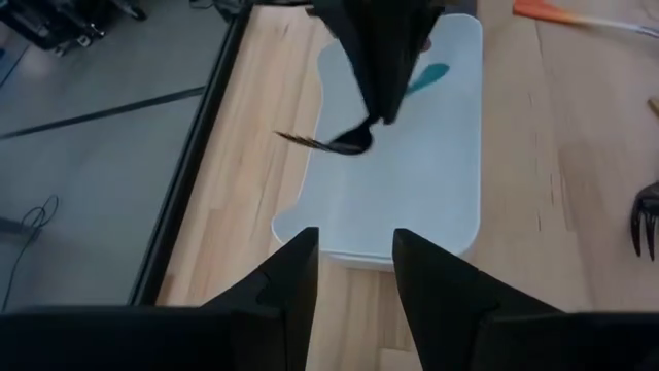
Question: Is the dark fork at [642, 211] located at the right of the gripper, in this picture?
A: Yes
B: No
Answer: A

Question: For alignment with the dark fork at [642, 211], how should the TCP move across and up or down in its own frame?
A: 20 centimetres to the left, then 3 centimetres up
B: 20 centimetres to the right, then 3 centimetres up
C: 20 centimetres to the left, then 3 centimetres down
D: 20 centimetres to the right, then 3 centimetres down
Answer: D

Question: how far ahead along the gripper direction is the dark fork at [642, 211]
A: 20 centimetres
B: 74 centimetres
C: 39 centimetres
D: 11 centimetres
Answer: D

